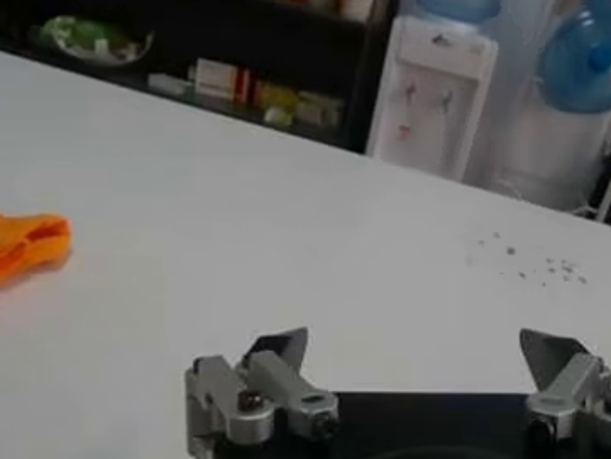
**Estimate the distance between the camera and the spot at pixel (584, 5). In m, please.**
1.40 metres

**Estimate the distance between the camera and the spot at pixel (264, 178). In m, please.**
0.58 metres

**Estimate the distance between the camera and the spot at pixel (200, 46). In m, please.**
2.01 metres

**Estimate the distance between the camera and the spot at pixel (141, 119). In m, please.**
0.67 metres

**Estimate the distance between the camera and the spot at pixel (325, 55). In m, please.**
1.88 metres

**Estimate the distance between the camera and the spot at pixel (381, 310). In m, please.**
0.40 metres

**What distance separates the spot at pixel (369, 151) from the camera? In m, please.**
1.63 metres

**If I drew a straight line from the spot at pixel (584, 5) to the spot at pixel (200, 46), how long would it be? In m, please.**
1.27 metres

